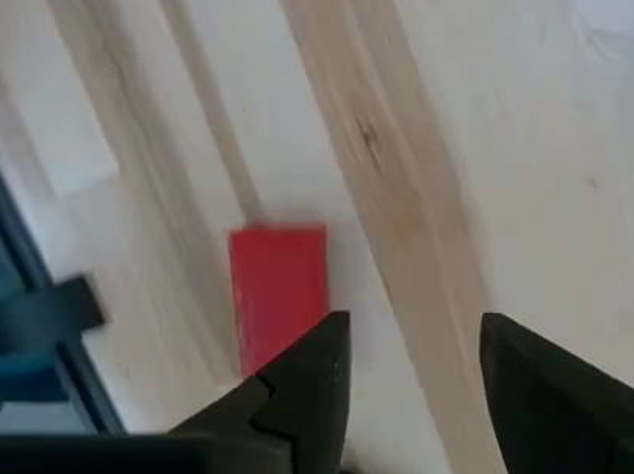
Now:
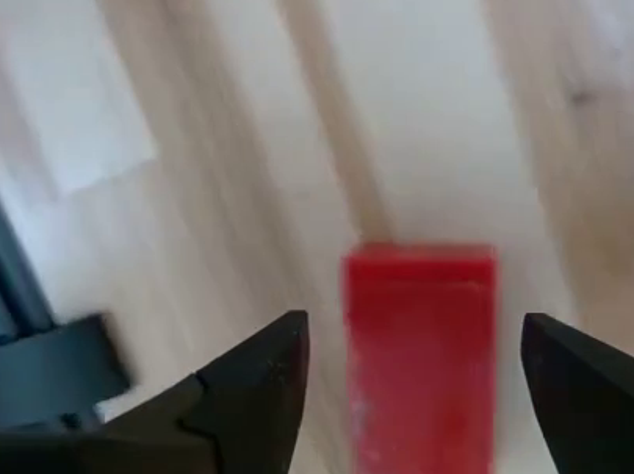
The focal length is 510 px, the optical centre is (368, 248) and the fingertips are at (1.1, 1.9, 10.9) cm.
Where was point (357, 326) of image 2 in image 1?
[237, 272]
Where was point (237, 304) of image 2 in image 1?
[172, 267]
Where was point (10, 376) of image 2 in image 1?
[22, 318]
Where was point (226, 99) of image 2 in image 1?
[159, 136]
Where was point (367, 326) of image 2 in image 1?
[242, 272]
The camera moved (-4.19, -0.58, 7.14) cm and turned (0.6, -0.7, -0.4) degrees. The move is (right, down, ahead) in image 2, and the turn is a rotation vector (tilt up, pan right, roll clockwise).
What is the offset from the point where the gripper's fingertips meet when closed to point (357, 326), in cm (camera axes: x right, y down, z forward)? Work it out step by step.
Same point in image 1: (237, 272)
Lens distortion: small
Corrected for the turn = (237, 272) rotated by (-0.6, 0.7, 0.4) degrees = (243, 276)
Parallax in x = 243 - 357 = -114 px
Pixels from centre = 243 - 368 = -125 px
Depth = (focal length × move right - pixels from centre × move ahead) / parallax = (510 × (-4.19) - (-125) × 7.14) / (-114) = (-2136.9 - (-892.5)) / (-114) = -1244.4 / (-114) = 10.9 cm
Right of the camera = (x - centre x) × depth / focal length = (357 - 368) × 10.9 / 510 = -0.2 cm
Down from the camera = (y - centre y) × depth / focal length = (326 - 248) × 10.9 / 510 = 1.7 cm
Offset = (right, down, depth) - fingertips = (-0.2, 1.7, 10.9) - (1.1, 1.9, 10.9) = (-1.3, -0.2, 0.0) cm
Is that point where the fingertips would close? yes
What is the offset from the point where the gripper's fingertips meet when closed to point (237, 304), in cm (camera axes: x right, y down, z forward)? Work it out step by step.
Same point in image 1: (172, 267)
Lens distortion: small
Corrected for the turn = (172, 267) rotated by (-0.6, 0.7, 0.4) degrees = (179, 271)
Parallax in x = 179 - 237 = -58 px
Pixels from centre = 179 - 368 = -189 px
Depth = (focal length × move right - pixels from centre × move ahead) / parallax = (510 × (-4.19) - (-189) × 7.14) / (-58) = (-2136.9 - (-1349.46)) / (-58) = -787.44 / (-58) = 13.6 cm
Right of the camera = (x - centre x) × depth / focal length = (237 - 368) × 13.6 / 510 = -3.5 cm
Down from the camera = (y - centre y) × depth / focal length = (304 - 248) × 13.6 / 510 = 1.5 cm
Offset = (right, down, depth) - fingertips = (-3.5, 1.5, 13.6) - (1.1, 1.9, 10.9) = (-4.6, -0.4, 2.7) cm
Is that point where the fingertips would close? no
